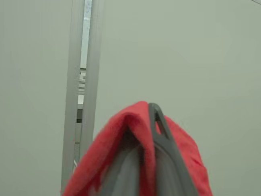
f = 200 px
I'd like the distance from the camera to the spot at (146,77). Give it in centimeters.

65.1 centimeters.

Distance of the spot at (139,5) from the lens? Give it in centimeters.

60.9 centimeters.

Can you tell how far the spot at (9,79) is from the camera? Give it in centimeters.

49.7 centimeters.

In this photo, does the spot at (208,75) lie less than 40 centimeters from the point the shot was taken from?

No.

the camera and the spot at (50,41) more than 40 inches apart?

No.

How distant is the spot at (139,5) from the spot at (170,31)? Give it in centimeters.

13.8 centimeters.

